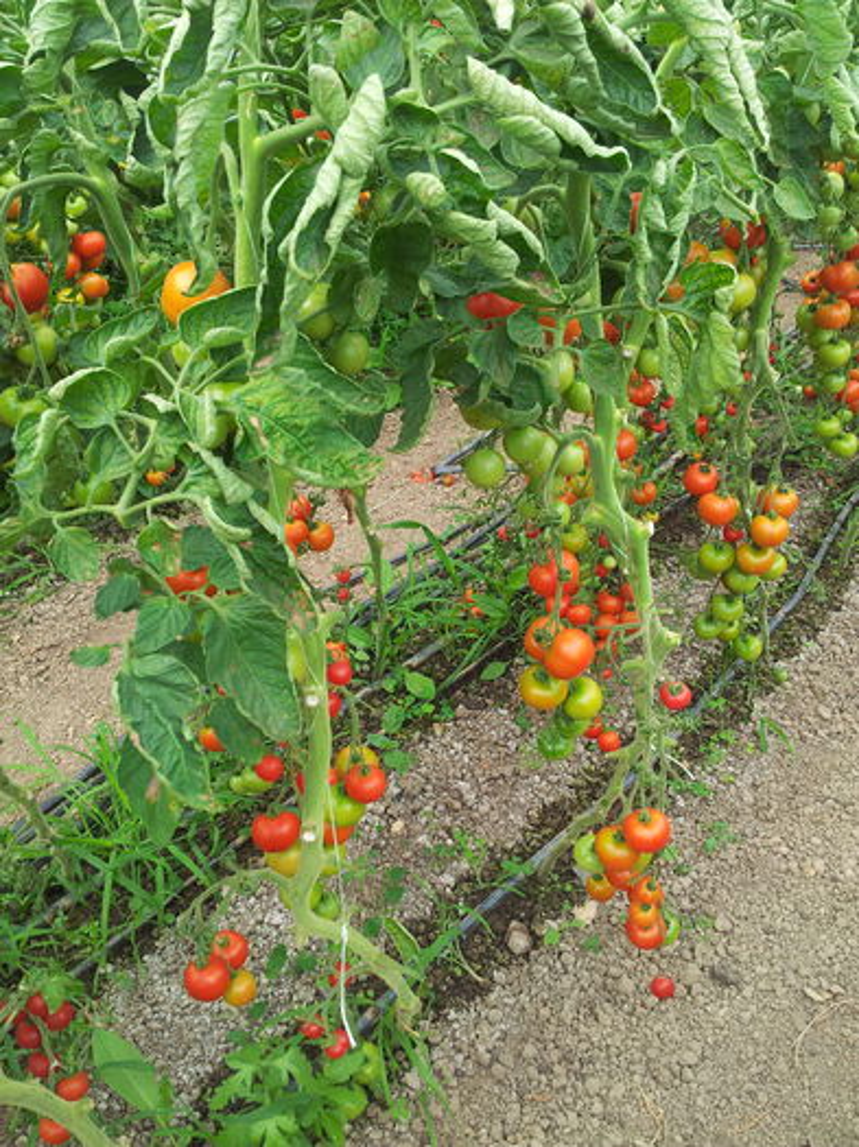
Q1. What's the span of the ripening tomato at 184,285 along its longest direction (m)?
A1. 0.06 metres or so.

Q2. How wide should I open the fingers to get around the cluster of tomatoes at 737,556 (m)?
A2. 0.13 metres

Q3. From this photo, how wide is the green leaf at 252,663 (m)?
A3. Around 0.07 metres, I'd say.

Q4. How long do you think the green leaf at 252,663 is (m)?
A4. It's about 0.13 metres long.

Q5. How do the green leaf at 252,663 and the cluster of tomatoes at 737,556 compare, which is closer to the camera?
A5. I'd say the green leaf.

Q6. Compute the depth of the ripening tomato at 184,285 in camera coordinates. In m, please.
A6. Its depth is about 1.29 metres.

